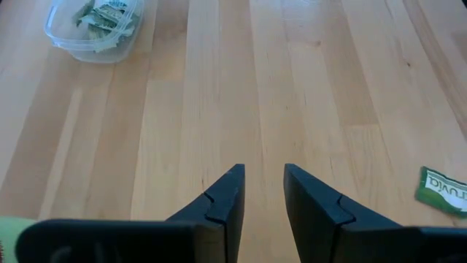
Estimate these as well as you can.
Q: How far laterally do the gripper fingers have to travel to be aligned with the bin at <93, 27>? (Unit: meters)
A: Close to 0.196 m to the left.
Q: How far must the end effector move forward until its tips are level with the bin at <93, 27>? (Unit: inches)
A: 9.2 in more.
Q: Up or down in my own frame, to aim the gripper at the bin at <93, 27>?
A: The gripper should go up.
